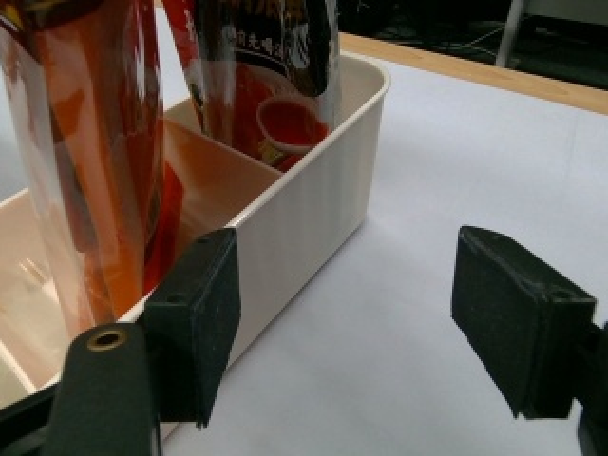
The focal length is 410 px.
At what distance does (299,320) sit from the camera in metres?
0.215

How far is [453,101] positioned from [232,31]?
0.731 ft

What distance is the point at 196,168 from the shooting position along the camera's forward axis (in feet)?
0.807

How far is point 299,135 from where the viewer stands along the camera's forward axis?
0.598 feet

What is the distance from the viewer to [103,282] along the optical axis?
0.388ft

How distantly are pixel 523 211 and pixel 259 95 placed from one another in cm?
17.8

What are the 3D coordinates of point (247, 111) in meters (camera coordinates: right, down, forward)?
(-0.027, -0.058, 0.204)

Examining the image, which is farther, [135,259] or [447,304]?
[447,304]

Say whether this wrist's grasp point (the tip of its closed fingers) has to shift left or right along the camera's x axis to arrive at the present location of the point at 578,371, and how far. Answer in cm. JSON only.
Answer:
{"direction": "right", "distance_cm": 3.6}

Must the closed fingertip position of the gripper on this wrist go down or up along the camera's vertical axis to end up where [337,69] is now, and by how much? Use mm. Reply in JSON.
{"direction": "up", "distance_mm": 69}

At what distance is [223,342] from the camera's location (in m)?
0.085

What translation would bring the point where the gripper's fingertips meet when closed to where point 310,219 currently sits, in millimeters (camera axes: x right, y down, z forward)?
(-8, -10, 70)

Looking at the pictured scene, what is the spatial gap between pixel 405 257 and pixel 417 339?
0.051 metres

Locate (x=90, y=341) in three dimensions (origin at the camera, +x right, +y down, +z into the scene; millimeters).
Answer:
(-34, 18, 65)

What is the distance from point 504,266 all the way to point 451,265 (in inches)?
6.25

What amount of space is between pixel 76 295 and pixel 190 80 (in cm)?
17.4

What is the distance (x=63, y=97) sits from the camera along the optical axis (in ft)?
0.281

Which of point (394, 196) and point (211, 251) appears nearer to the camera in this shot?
point (211, 251)

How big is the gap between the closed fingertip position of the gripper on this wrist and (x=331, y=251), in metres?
0.115

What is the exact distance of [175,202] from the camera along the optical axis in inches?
10.52

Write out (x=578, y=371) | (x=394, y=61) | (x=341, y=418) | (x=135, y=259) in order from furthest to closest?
(x=394, y=61), (x=341, y=418), (x=135, y=259), (x=578, y=371)

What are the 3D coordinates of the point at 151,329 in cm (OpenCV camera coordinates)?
(-2.5, 1.7, 6.8)

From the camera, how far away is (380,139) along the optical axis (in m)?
0.313

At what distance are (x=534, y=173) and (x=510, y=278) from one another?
0.776 ft

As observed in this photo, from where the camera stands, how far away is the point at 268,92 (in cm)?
18.8

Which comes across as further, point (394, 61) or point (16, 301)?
point (394, 61)

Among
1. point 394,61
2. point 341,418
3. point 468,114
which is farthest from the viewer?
point 394,61
